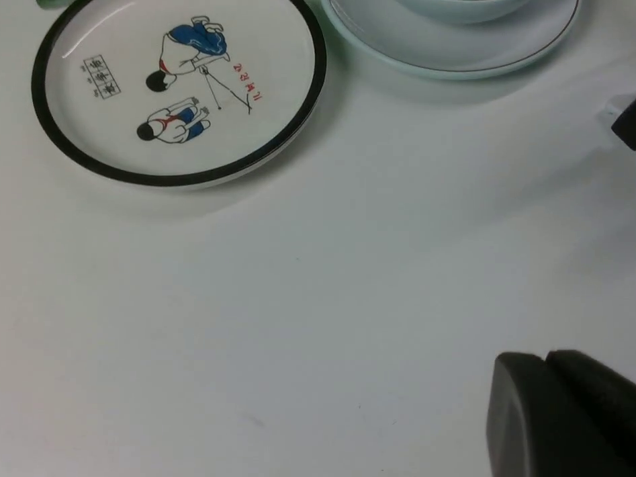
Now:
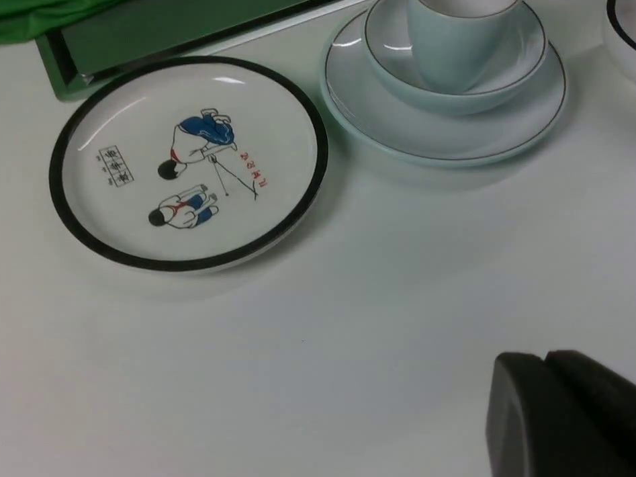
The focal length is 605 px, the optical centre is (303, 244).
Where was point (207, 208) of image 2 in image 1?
[199, 122]
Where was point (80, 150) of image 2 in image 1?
[64, 58]
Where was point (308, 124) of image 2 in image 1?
[306, 34]
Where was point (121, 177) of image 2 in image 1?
[108, 89]
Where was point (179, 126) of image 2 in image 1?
[168, 35]
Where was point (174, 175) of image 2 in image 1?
[163, 86]
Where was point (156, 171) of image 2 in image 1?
[144, 83]
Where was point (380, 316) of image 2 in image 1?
[378, 233]
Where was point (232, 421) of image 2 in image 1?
[226, 337]
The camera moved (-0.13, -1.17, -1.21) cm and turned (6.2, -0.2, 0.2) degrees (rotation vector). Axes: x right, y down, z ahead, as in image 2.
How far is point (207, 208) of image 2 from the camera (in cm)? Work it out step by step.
Same point in image 1: (199, 122)
Lens distortion: small
With the camera's turn undone = (199, 122) rotated by (-6.2, 0.2, -0.2) degrees = (202, 189)
Shift in y = 189 - 208 = -19 px
Pixels from centre = 189 - 244 = -55 px
Depth = (focal length * move down - pixels from centre * move ahead) / shift = (605 * (-1.17) - (-55) * (-1.21)) / (-19) = (-707.85 - 66.55) / (-19) = -774.4 / (-19) = 40.8 cm
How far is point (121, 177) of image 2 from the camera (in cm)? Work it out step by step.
Same point in image 1: (108, 89)
Lens distortion: small
With the camera's turn undone = (108, 89) rotated by (-6.2, 0.2, -0.2) degrees = (114, 158)
Shift in y = 158 - 177 = -19 px
Pixels from centre = 158 - 244 = -86 px
Depth = (focal length * move down - pixels from centre * move ahead) / shift = (605 * (-1.17) - (-86) * (-1.21)) / (-19) = (-707.85 - 104.06) / (-19) = -811.91 / (-19) = 42.7 cm
